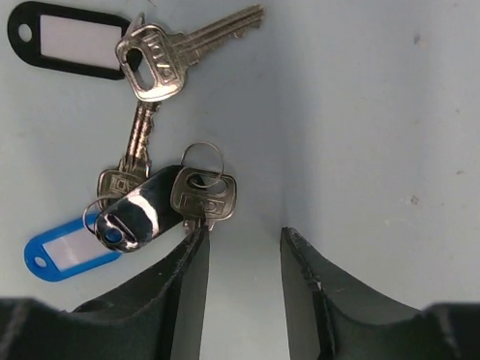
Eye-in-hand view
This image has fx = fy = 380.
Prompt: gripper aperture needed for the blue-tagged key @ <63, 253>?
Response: 2.2 cm

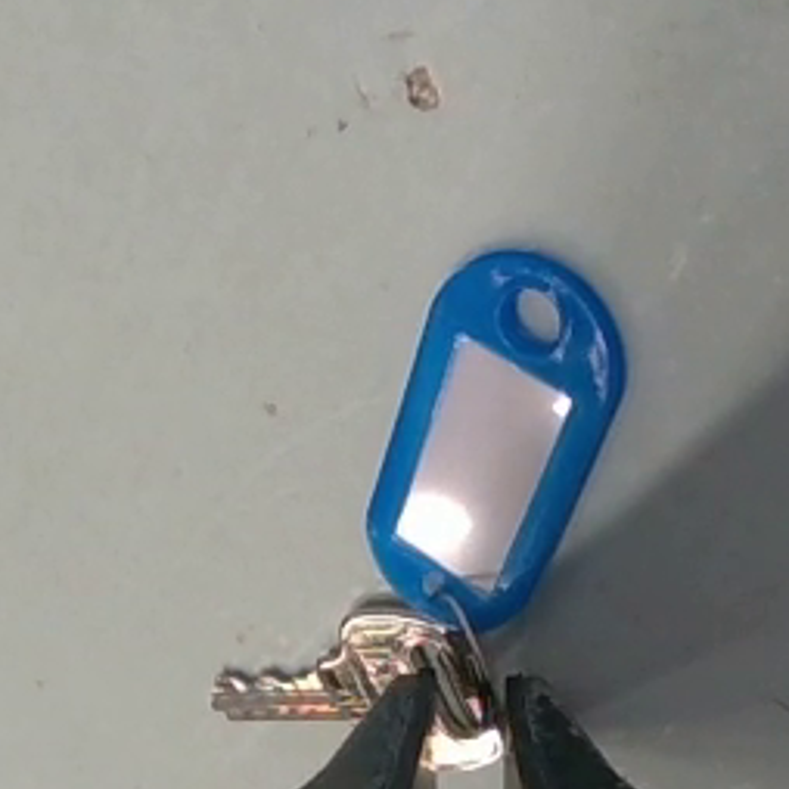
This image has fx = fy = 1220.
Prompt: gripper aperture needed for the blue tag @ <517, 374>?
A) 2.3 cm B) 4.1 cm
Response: A

